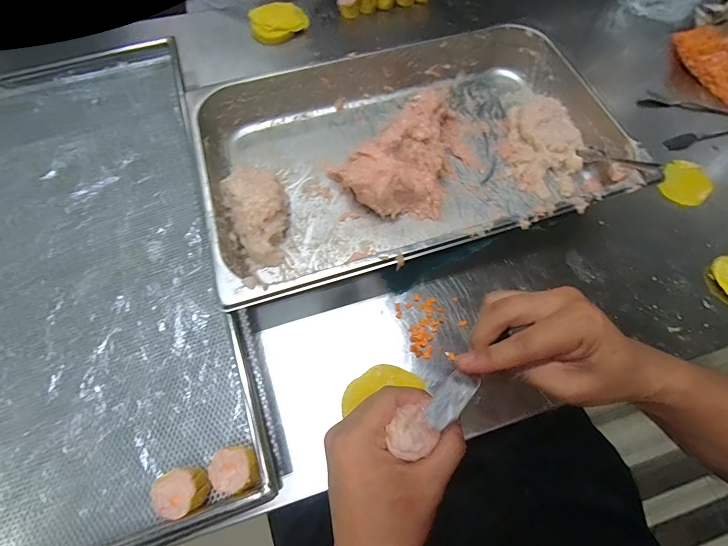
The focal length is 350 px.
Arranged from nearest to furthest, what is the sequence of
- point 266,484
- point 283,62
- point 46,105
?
point 266,484 < point 46,105 < point 283,62

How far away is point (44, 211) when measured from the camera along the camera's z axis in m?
0.438

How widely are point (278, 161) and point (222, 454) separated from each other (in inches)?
14.64

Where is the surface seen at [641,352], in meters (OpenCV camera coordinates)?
(0.203, 0.058, 0.255)

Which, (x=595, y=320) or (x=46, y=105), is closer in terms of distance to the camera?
(x=595, y=320)

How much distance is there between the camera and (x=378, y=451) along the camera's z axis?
21.9 cm

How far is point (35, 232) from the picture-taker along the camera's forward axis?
427 mm

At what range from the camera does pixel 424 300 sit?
16.54 inches

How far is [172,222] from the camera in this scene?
1.384 feet

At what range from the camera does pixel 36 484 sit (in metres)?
0.329

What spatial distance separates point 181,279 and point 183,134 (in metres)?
0.206

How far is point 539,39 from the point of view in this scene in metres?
0.510

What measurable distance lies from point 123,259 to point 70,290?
6.7 cm

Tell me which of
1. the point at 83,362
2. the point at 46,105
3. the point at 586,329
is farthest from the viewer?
the point at 46,105

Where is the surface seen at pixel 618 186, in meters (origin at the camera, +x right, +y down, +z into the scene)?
(0.292, -0.099, 0.400)

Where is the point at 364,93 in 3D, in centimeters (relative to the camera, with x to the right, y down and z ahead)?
(0.1, -27.5, 53.4)

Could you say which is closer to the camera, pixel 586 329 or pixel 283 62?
pixel 586 329

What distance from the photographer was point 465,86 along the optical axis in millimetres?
552

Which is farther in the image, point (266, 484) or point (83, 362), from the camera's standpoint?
point (83, 362)

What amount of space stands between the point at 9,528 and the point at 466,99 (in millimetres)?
734

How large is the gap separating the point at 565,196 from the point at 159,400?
0.543 metres

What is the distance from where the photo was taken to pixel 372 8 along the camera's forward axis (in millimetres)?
632

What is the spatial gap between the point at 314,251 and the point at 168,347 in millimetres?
193
